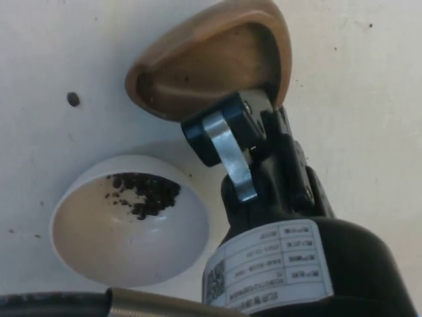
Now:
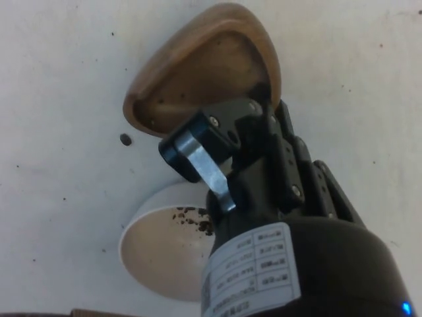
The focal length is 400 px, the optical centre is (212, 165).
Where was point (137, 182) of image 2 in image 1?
[74, 151]
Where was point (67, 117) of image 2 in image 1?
[11, 62]
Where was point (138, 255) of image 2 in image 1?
[65, 231]
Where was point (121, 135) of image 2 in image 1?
[69, 94]
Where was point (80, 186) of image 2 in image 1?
[3, 148]
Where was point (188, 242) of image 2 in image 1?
[118, 225]
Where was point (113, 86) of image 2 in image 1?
[76, 36]
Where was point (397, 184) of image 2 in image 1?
[322, 181]
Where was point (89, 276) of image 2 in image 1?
out of view
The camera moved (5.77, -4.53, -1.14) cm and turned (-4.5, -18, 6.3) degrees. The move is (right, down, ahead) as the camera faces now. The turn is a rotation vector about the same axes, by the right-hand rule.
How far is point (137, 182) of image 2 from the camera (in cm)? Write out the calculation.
In image 1: (74, 151)
Lens distortion: small
With the camera's turn undone = (74, 151) rotated by (4.5, 18, -6.3) degrees = (202, 129)
Disparity in x = 202 - 137 = 65 px
Pixels from centre = 202 - 212 = -10 px
Depth = (focal length * move right - pixels from centre * move ahead) / disparity = (400 * 5.77 - (-10) * (-1.14)) / 65 = (2308 - 11.4) / 65 = 2296.6 / 65 = 35.3 cm
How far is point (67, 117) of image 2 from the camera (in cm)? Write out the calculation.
In image 1: (11, 62)
Lens distortion: small
With the camera's turn undone = (11, 62) rotated by (4.5, 18, -6.3) degrees = (138, 54)
Disparity in x = 138 - 67 = 71 px
Pixels from centre = 138 - 212 = -74 px
Depth = (focal length * move right - pixels from centre * move ahead) / disparity = (400 * 5.77 - (-74) * (-1.14)) / 71 = (2308 - 84.36) / 71 = 2223.64 / 71 = 31.3 cm
